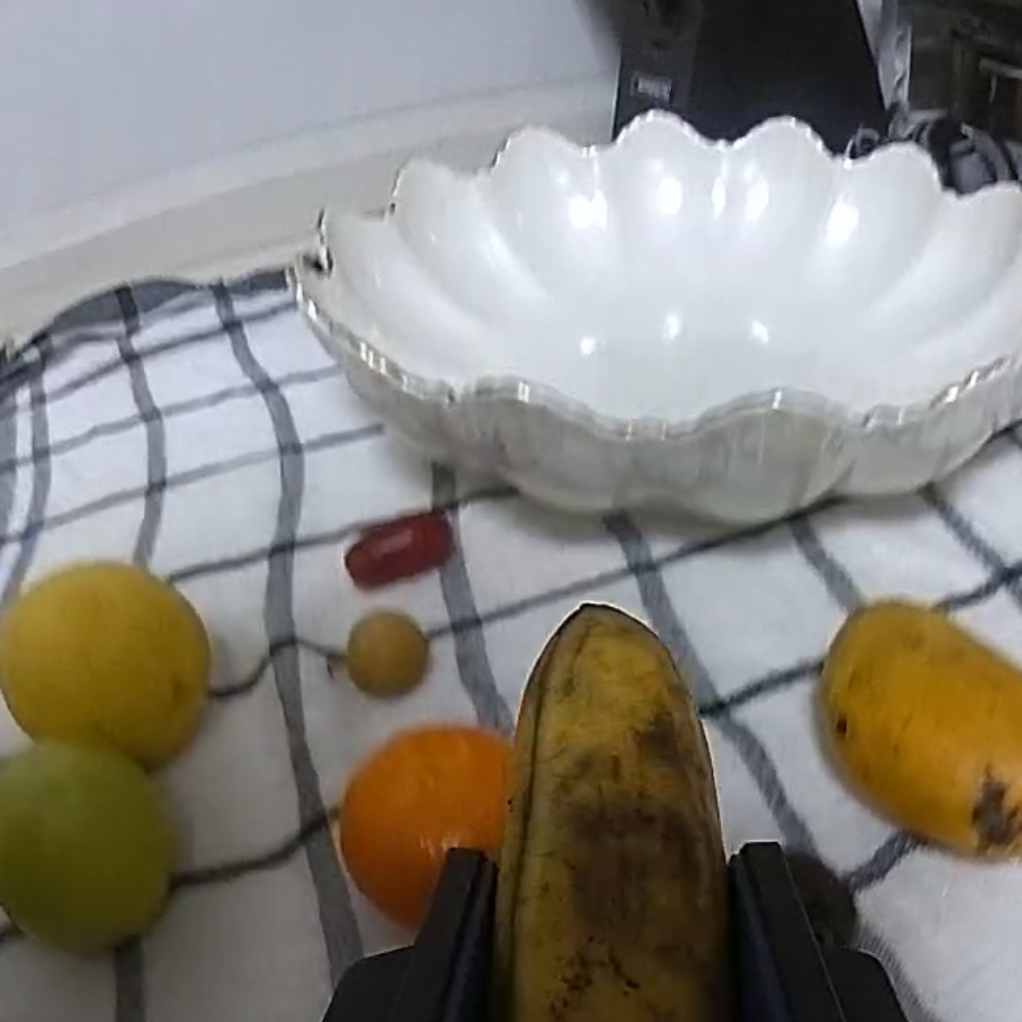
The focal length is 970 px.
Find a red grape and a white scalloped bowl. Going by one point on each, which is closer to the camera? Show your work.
Red grape: pixel (397, 549), depth ≈ 28.2 cm
White scalloped bowl: pixel (692, 326), depth ≈ 39.6 cm
Depths: 28.2 < 39.6
Answer: red grape
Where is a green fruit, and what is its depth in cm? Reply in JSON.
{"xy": [72, 847], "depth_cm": 17.8}
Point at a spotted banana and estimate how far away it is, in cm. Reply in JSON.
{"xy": [613, 953], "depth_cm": 9.9}
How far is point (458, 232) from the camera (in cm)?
39.9
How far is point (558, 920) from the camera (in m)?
0.102
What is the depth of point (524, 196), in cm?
41.4
